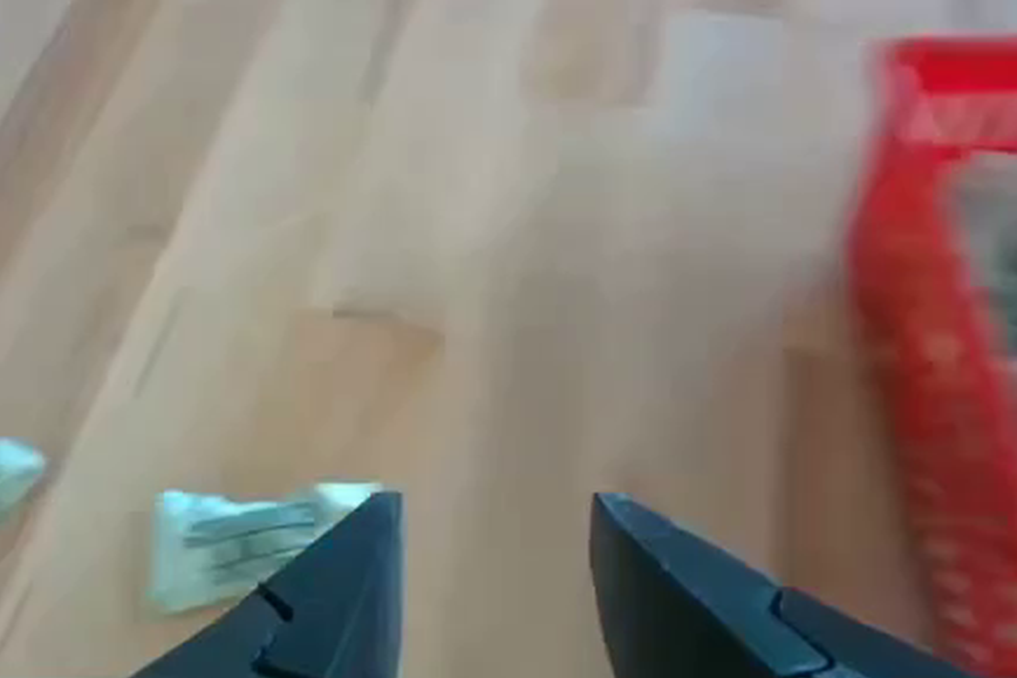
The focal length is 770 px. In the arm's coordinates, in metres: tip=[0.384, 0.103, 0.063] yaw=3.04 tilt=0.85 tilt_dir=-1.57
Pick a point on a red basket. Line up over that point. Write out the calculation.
Red basket: pixel (985, 92)
Going straight down, the gripper lands at: (526, 632)
Gap right in the image ~ 0.112 m
Gap up in the image ~ 0.110 m
Image right, in the arm's axes = (cos(yaw), sin(yaw)) = (cos(3.04), sin(3.04)) = (-0.995, 0.101)
Image up, in the arm's axes = (-sin(yaw), cos(yaw)) = (-0.101, -0.995)
Move = gap right * image right + gap up * image up = 0.112 * (-0.995, 0.101) + 0.110 * (-0.101, -0.995) = (-0.123, -0.098) m
New position = tip + move = (0.384, 0.103) + (-0.123, -0.098) = (0.261, 0.005) m
Length of the move = sqrt((-0.123)**2 + (-0.098)**2) = 0.157 m
Lined up to begin with (within 0.02 m)? 0.157 >= 0.02, so no
